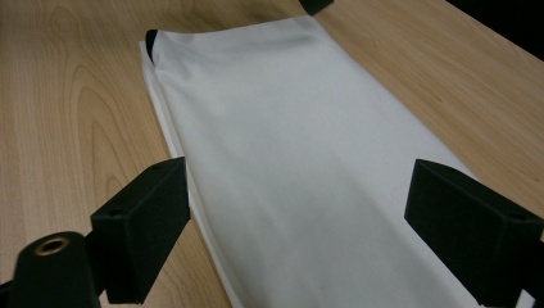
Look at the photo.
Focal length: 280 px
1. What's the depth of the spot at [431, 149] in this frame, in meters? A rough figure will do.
Approximately 0.22 meters.
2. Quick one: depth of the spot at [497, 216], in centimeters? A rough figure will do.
Approximately 6 centimeters.
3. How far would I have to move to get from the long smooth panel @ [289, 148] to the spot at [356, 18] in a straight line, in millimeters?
Approximately 228 millimeters.
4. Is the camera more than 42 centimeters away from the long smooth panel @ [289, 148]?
No.
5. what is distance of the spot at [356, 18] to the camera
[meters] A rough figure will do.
Approximately 0.34 meters.
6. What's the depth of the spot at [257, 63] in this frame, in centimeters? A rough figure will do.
Approximately 25 centimeters.
